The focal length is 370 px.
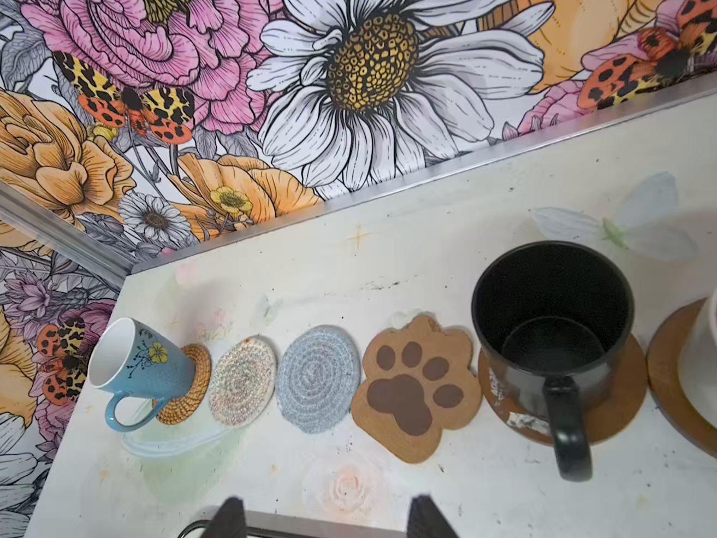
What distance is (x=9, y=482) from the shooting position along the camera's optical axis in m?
0.513

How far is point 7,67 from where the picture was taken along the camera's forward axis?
0.420 m

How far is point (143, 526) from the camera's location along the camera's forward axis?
38.9 cm

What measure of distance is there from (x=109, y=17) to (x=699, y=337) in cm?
53.8

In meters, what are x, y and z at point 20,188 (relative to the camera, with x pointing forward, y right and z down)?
(0.585, -0.572, -0.128)

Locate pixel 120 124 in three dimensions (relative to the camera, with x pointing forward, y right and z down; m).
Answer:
(0.475, -0.315, -0.176)

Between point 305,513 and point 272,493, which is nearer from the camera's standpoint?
point 305,513

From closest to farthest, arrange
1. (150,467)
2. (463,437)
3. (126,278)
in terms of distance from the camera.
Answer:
(463,437) → (150,467) → (126,278)

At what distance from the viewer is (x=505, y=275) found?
257 millimetres

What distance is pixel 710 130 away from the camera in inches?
13.76

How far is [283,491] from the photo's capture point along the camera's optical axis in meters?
0.340

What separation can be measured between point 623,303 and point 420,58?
0.292 meters

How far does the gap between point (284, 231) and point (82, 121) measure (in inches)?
11.61

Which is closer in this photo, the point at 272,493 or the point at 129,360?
the point at 272,493

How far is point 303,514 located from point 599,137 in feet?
1.445

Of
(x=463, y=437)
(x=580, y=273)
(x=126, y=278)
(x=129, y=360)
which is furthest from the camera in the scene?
(x=126, y=278)

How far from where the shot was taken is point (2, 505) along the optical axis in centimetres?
49.8

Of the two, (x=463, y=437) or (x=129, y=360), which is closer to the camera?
(x=463, y=437)

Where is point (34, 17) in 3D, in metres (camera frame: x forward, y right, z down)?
(0.378, -0.338, -0.243)

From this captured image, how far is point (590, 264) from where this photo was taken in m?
0.231

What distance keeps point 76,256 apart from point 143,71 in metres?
0.440

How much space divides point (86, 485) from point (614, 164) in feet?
2.406

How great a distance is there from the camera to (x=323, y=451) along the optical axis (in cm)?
34.4
